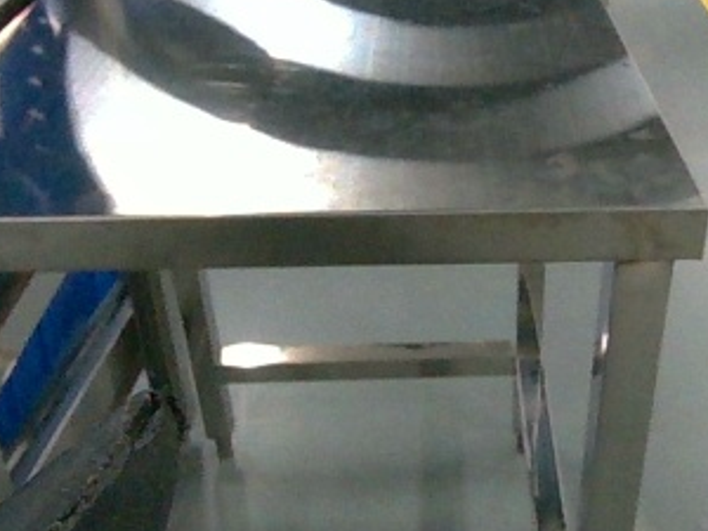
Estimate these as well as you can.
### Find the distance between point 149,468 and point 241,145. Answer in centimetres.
57.3 centimetres

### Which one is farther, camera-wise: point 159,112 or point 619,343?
point 159,112

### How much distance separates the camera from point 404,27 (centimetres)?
84.2 centimetres

